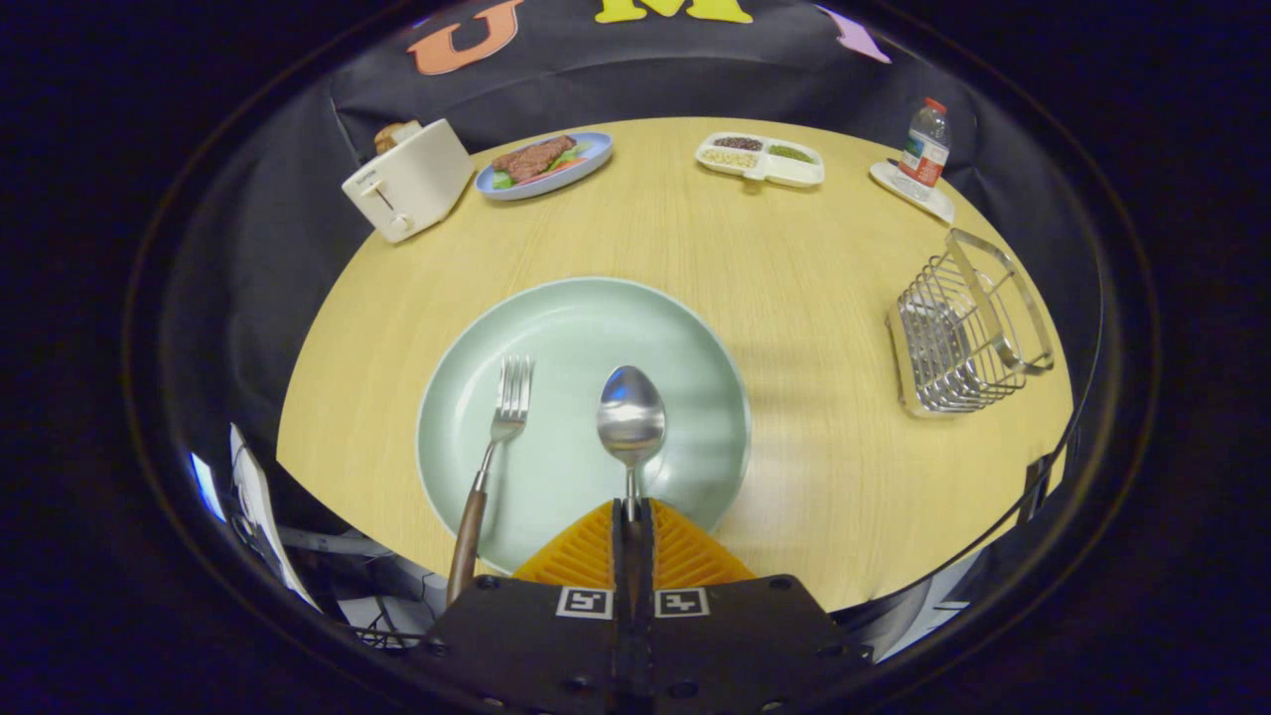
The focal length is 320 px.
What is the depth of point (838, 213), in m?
0.259
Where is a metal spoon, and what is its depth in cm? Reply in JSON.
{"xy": [629, 415], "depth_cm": 17.2}
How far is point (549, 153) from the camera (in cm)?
34.3
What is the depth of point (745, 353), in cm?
20.2
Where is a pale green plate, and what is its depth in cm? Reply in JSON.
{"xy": [589, 324], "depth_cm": 21.4}
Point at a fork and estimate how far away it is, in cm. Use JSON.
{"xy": [518, 365], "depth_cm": 20.6}
